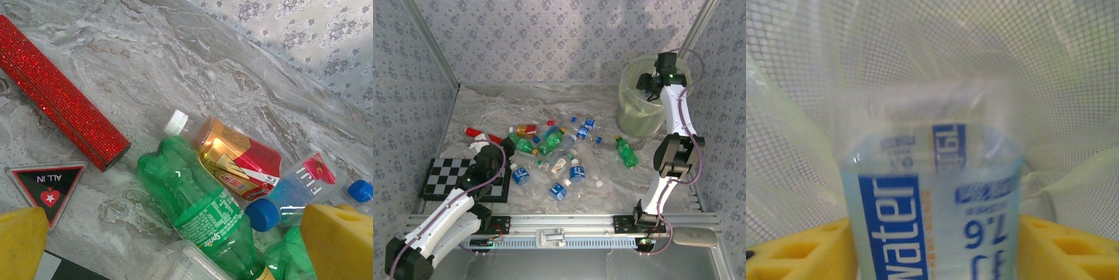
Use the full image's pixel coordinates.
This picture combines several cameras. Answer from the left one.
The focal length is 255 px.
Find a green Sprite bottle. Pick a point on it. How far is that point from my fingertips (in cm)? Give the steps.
Where the fingertips would meet: at (173, 220), depth ~ 9.3 cm
Green Sprite bottle: at (186, 183), depth ~ 22.3 cm
Forward = object depth - fingertip depth = 22.3 - 9.3 = 13.0 cm
Right of the fingertips ~ 1.4 cm
Down from the fingertips ~ 1.6 cm
Total distance = sqrt(forward**2 + right**2 + down**2) = sqrt(13.0**2 + 1.4**2 + 1.6**2) = 13.2 cm
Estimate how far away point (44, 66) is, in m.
0.243
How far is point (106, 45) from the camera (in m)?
0.346
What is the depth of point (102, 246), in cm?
21.7
